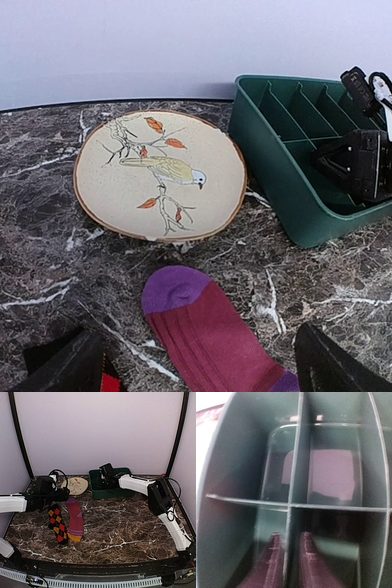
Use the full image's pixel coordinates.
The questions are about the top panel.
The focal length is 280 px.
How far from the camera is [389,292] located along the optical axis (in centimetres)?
28.7

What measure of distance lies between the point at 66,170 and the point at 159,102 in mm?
188

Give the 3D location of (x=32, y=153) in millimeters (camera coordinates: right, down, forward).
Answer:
(-217, -56, 327)

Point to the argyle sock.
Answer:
(108, 382)

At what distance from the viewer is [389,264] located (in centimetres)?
31.2

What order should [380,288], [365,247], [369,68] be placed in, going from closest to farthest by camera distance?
1. [380,288]
2. [365,247]
3. [369,68]

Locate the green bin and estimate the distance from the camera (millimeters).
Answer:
(298, 208), 281 millimeters

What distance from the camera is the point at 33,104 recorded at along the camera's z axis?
1.301ft

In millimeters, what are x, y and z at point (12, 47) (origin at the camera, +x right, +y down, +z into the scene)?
(-267, -217, 309)

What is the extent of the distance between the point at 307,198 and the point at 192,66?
28.2 centimetres

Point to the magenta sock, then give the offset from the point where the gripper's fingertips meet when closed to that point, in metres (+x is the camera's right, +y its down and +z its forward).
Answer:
[208,339], offset (0.010, 0.075, 0.137)

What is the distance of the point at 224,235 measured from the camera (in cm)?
30.3

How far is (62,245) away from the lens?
26.4cm

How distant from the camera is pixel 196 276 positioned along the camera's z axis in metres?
0.26

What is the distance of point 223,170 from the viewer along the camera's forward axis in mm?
335

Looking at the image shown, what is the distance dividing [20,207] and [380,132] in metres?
0.39

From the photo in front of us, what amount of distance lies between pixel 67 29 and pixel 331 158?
0.38m

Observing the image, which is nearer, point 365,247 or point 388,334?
point 388,334

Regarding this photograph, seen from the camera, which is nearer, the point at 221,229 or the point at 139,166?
the point at 221,229

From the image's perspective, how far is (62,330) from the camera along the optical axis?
0.704 ft
